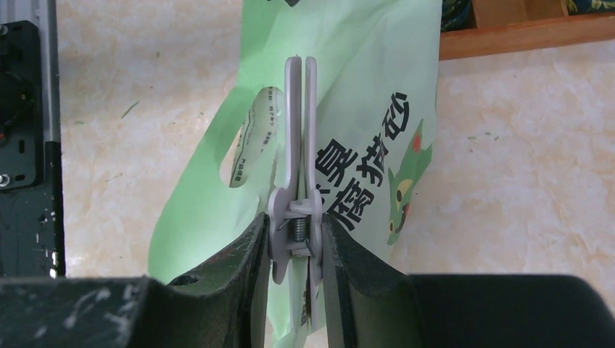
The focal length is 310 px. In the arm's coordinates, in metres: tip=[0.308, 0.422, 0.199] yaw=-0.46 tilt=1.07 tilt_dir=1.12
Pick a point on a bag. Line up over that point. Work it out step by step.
Bag: at (370, 39)
Where the gripper would land: (299, 219)
Error right in the image ≈ 0.039 m
Error up in the image ≈ 0.102 m
Image right, in the arm's axes = (cos(yaw), sin(yaw)) = (cos(-0.46), sin(-0.46)) = (0.896, -0.444)
Image up, in the arm's axes = (-sin(yaw), cos(yaw)) = (0.444, 0.896)
Move = error right × image right + error up × image up = 0.039 × (0.896, -0.444) + 0.102 × (0.444, 0.896) = (0.080, 0.074) m
New position = tip + move = (0.308, 0.422) + (0.080, 0.074) = (0.388, 0.496) m
Distance to move = √(0.080² + 0.074²) = 0.109 m
Lined up to begin with (within 0.02 m)? 0.109 ≥ 0.02, so no
